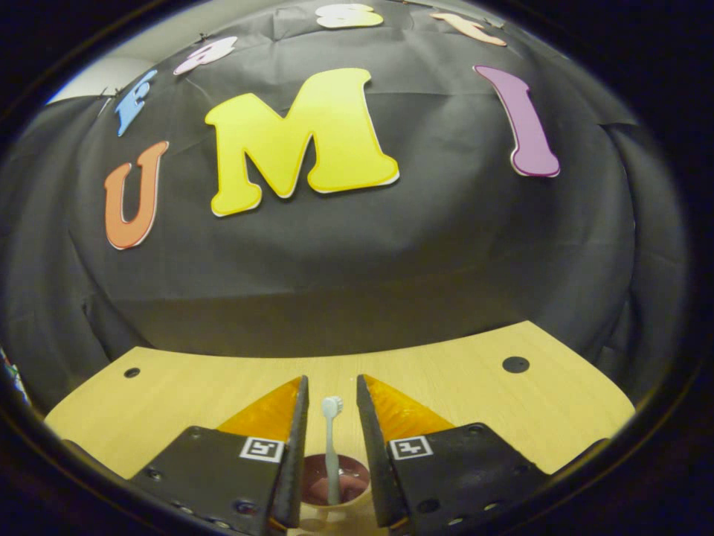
distance from camera to the spot at <491, 372> in cm? Round it. Don't use digits. Answer: Thirty-four centimetres
So is the spot at <172, 255> further from the camera than 22 centimetres, would you say? Write 1 for yes and 0 for no. Answer: 1
Looking at this photo, what's the depth of the spot at <274, 437> in cm? Round it. Don't use digits. Answer: Seven centimetres
